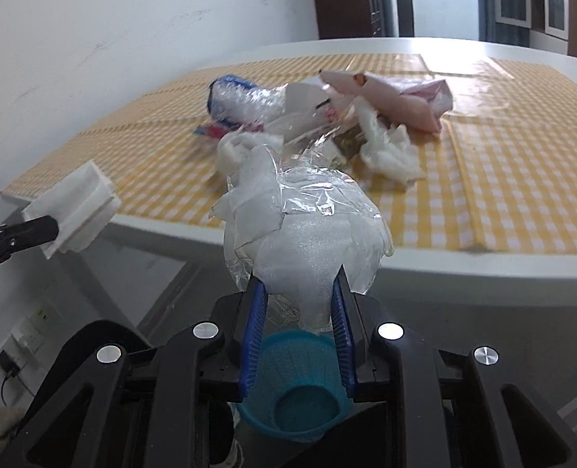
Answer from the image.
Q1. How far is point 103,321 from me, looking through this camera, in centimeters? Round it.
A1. 46

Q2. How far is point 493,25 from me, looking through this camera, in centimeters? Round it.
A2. 220

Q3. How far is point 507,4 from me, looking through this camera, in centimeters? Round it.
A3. 195

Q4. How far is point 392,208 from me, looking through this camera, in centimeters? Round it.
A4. 25

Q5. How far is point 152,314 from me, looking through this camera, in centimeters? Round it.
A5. 107

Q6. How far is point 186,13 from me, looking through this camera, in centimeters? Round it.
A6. 94

